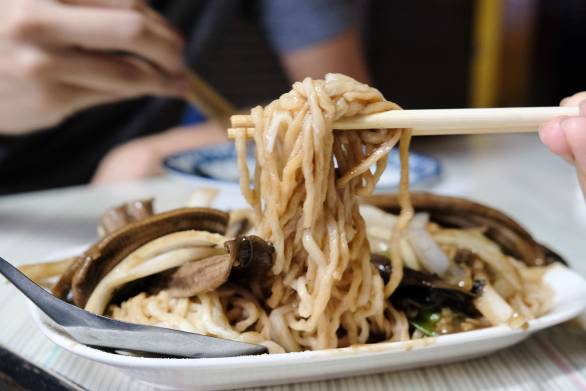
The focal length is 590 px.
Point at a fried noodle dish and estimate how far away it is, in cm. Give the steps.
Location: (315, 246)
Edges: (24, 271), (549, 250)
Span in the image = sqrt((549 - 24)^2 + (271 - 250)^2) = 525 px
Actual span: about 20.7 cm
Distance from the camera = focal length * actual span / span in the image = 590 * 20.7 / 525 = 23.3 cm
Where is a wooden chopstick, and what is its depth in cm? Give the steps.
Location: (439, 120)
Edges: (228, 129), (577, 113)
Span in the image = sqrt((577 - 228)^2 + (129 - 113)^2) = 349 px
Actual span: about 13.2 cm
Distance from the camera = focal length * actual span / span in the image = 590 * 13.2 / 349 = 22.3 cm
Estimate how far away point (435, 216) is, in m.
0.273
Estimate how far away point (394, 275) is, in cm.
23.4
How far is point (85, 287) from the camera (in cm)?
23.2
